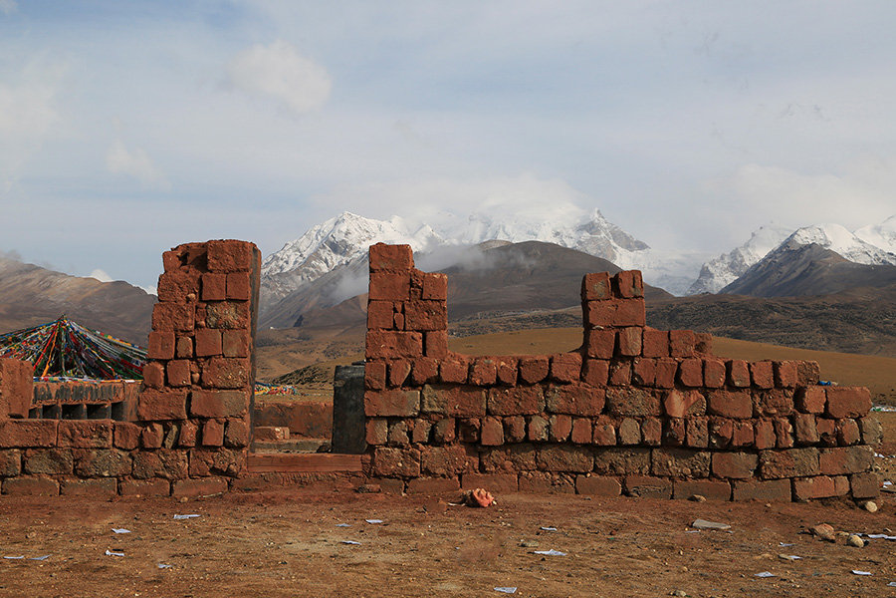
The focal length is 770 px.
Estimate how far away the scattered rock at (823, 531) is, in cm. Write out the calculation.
Opposite edges: (809, 529), (836, 537)
Physical size ≈ 29.1 cm
Size in the image = sqrt((836 - 809)^2 + (537 - 529)^2) = 28 px
Distance = focal length * physical size / size in the image = 770 * 29.1 / 28 = 800.2 cm
